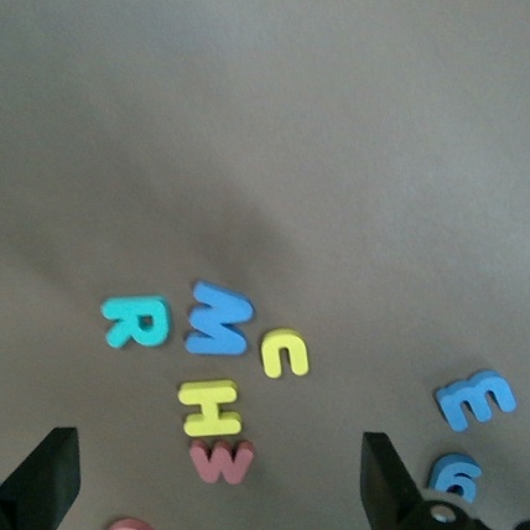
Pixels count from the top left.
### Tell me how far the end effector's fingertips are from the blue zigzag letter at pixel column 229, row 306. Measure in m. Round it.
0.09

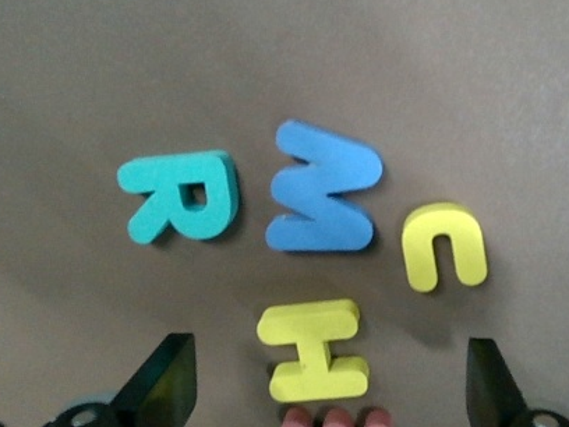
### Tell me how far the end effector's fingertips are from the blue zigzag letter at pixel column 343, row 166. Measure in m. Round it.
0.06

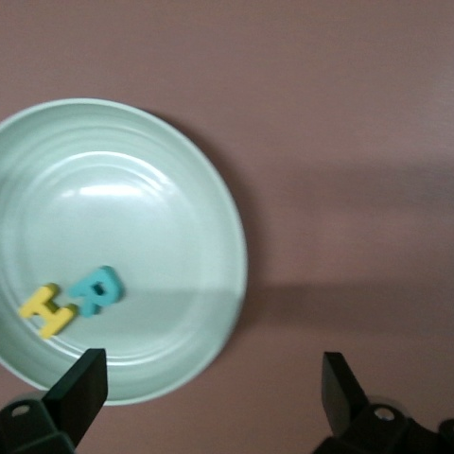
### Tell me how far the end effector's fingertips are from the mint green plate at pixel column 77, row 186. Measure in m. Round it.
0.16

